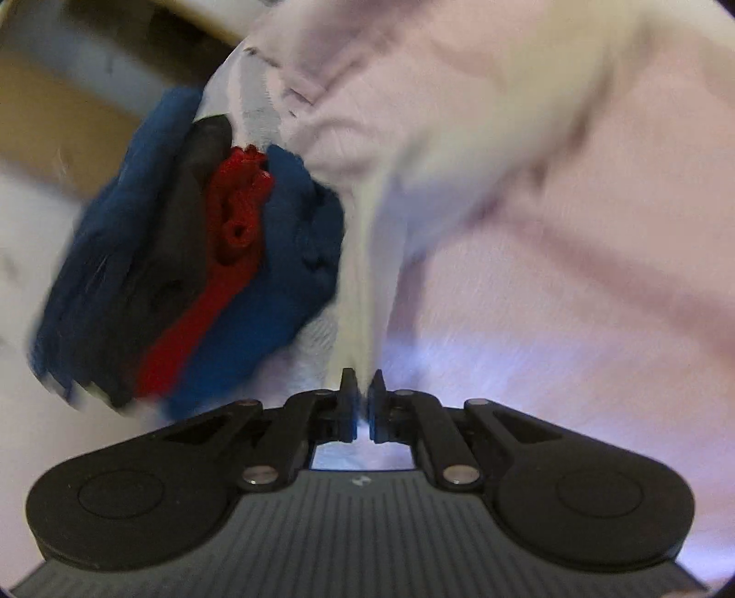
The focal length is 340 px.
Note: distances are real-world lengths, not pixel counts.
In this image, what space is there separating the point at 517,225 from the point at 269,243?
7.03 inches

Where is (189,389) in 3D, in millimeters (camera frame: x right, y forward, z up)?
(-150, 269, -78)

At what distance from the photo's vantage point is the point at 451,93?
0.275 meters

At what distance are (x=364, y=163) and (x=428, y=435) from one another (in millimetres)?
284

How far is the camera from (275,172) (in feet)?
0.952

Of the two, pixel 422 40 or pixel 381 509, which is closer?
pixel 381 509

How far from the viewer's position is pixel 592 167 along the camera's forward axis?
0.180m

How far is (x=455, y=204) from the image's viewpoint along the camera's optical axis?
22.7 centimetres

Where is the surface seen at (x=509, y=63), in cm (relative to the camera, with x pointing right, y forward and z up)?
(13.9, 23.9, 22.0)

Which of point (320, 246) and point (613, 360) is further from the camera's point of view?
point (320, 246)

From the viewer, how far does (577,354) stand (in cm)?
16.3

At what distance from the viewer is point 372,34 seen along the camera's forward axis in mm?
363

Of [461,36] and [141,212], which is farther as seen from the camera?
[461,36]

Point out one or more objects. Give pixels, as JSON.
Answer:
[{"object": "cream shirt", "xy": [368, 258]}]

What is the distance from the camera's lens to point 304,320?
0.897ft

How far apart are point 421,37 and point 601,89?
0.249 metres

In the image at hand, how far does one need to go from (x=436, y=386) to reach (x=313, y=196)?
0.629ft

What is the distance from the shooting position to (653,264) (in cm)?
14.3
